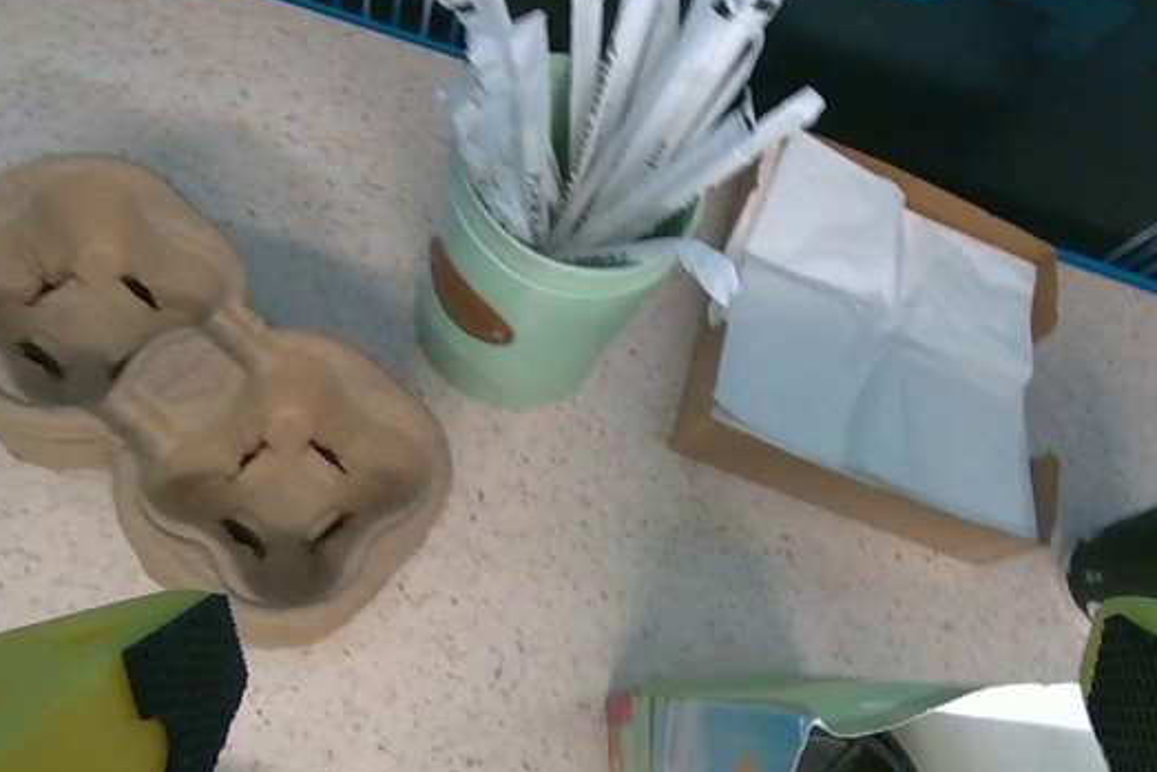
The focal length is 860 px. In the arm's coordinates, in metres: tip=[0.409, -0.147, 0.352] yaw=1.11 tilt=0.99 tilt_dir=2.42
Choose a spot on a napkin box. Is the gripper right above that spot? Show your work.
Napkin box: pixel (877, 348)
Going straight down, the gripper lands at: (380, 727)
Offset right in the image ≈ 0.245 m
Offset up in the image ≈ 0.202 m
Image right, in the arm's axes = (cos(yaw), sin(yaw)) = (cos(1.11), sin(1.11)) = (0.445, 0.896)
Image up, in the arm's axes = (-sin(yaw), cos(yaw)) = (-0.896, 0.445)
Move = offset right × image right + offset up × image up = 0.245 × (0.445, 0.896) + 0.202 × (-0.896, 0.445) = (-0.072, 0.309) m
New position = tip + move = (0.409, -0.147) + (-0.072, 0.309) = (0.337, 0.162) m
Distance to move = √((-0.072)² + 0.309²) = 0.317 m
Lined up (within 0.02 m)? 0.317 ≥ 0.02, so no
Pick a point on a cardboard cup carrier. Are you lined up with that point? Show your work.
Cardboard cup carrier: pixel (182, 392)
Going straight down, the gripper lands at: (380, 727)
Offset right in the image ≈ -0.095 m
Offset up in the image ≈ 0.109 m
Image right, in the arm's axes = (cos(yaw), sin(yaw)) = (cos(1.11), sin(1.11)) = (0.445, 0.896)
Image up, in the arm's axes = (-sin(yaw), cos(yaw)) = (-0.896, 0.445)
Move = offset right × image right + offset up × image up = -0.095 × (0.445, 0.896) + 0.109 × (-0.896, 0.445) = (-0.140, -0.037) m
New position = tip + move = (0.409, -0.147) + (-0.140, -0.037) = (0.269, -0.184) m
Distance to move = √((-0.140)² + (-0.037)²) = 0.145 m
Lined up (within 0.02 m)? 0.145 ≥ 0.02, so no
